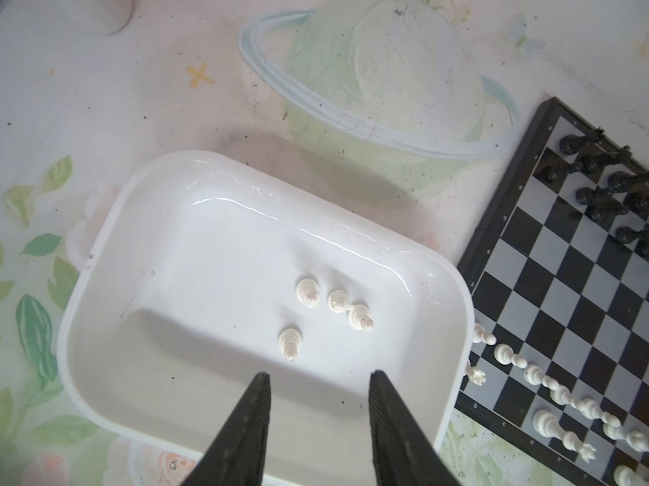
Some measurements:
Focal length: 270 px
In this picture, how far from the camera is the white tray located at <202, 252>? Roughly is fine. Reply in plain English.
The white tray located at <202, 252> is at a depth of 227 millimeters.
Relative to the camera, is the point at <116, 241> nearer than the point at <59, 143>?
Yes
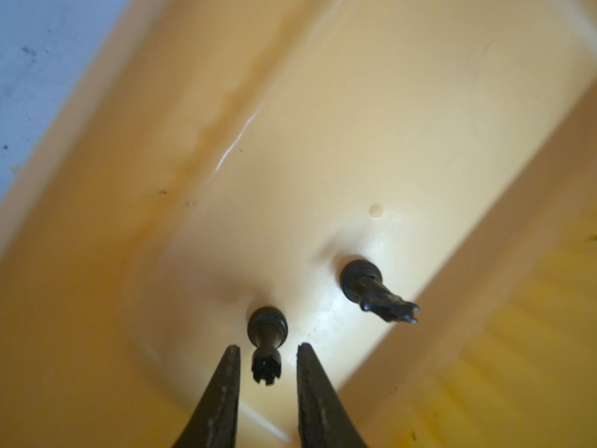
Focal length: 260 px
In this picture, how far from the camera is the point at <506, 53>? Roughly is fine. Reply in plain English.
The point at <506, 53> is at a depth of 126 millimeters.
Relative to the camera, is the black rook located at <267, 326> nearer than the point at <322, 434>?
No
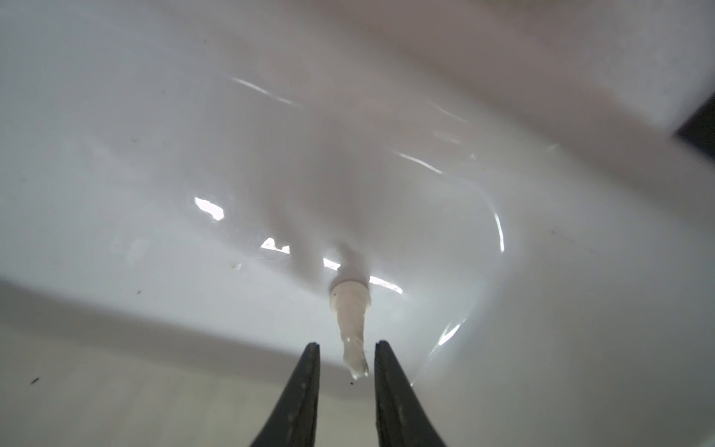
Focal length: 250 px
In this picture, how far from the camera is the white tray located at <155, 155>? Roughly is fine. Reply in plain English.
The white tray located at <155, 155> is at a depth of 84 millimeters.
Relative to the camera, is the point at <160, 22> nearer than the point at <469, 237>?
Yes
